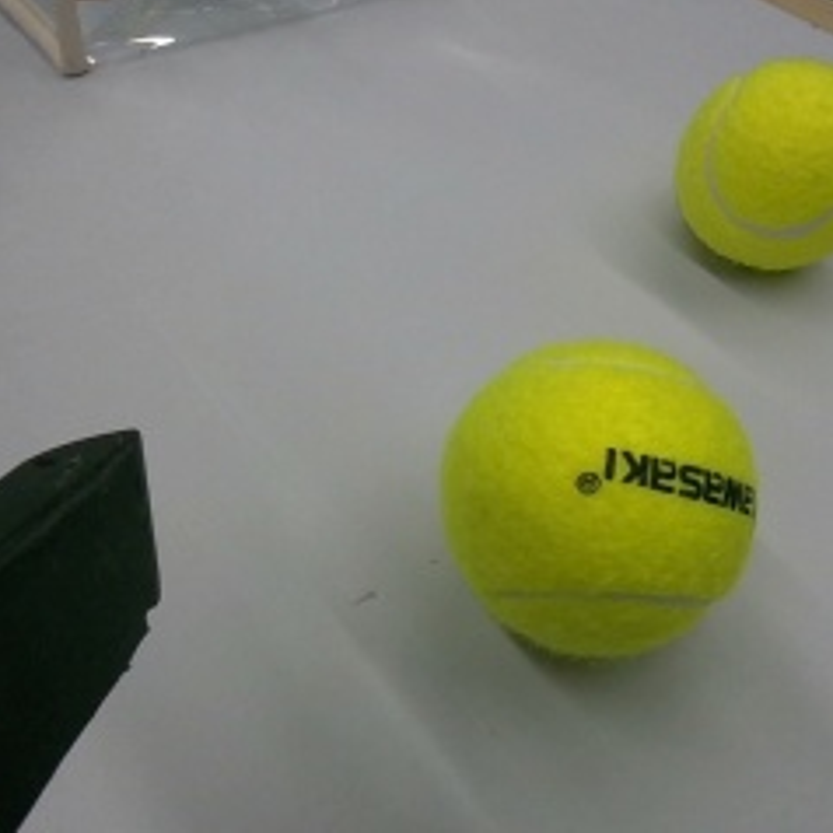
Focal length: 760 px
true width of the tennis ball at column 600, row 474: 0.061 m.
